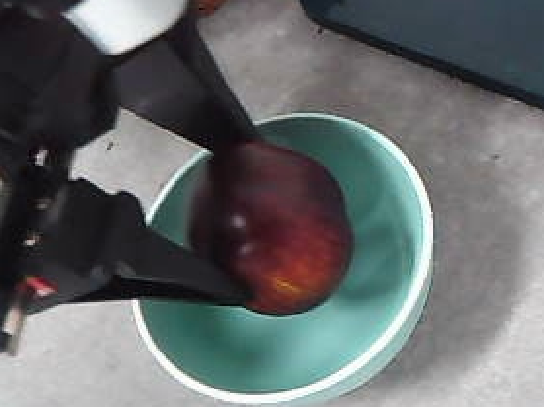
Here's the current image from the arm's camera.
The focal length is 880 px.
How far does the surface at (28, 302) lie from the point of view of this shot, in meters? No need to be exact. 0.23 m
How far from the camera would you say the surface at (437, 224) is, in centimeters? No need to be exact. 37 cm
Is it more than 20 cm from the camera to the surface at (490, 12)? yes
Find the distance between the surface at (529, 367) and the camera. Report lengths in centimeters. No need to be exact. 33 cm
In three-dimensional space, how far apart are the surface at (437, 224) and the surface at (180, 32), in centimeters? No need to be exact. 16 cm
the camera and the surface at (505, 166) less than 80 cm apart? yes
